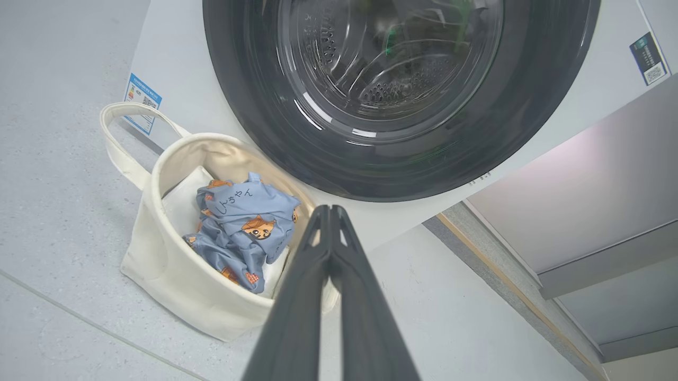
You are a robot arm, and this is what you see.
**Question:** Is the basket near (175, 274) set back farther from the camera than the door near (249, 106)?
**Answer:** No

